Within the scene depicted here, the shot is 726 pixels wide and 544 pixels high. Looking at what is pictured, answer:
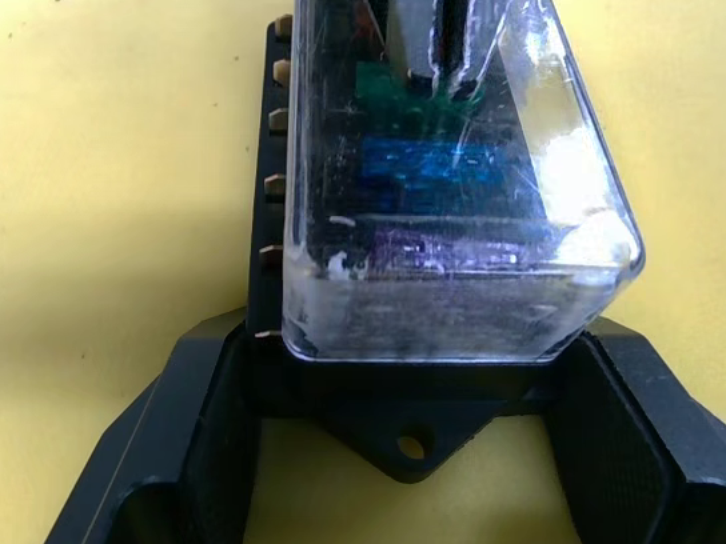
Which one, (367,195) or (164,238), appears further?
(164,238)

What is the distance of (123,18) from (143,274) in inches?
3.36

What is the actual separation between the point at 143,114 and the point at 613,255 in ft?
0.37

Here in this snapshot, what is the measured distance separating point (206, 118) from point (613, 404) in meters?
0.11

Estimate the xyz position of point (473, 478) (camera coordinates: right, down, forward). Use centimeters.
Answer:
(1.8, 3.4, 8.6)

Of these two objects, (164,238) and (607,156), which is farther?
(164,238)

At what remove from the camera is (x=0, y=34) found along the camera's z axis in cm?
14.0

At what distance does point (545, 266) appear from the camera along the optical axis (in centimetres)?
6.0

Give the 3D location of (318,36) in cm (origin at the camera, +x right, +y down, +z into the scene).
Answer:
(-0.6, -3.4, 7.5)

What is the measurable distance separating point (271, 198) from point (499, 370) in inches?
1.81

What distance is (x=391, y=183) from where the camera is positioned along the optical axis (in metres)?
0.06

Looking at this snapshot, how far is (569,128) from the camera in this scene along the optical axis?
7.1cm

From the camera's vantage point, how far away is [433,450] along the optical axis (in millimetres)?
75

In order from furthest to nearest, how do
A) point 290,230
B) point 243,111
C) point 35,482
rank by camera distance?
point 243,111
point 35,482
point 290,230

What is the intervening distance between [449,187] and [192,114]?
0.283 ft

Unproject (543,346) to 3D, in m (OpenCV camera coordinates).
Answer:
(0.024, 0.010, 0.071)

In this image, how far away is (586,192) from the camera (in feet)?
0.22

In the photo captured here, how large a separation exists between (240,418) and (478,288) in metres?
0.04

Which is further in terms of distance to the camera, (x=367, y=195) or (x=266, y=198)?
(x=266, y=198)

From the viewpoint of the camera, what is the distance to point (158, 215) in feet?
0.37

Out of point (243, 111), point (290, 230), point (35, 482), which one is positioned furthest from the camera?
point (243, 111)

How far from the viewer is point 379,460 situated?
76mm

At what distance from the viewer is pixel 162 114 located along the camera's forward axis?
128 mm
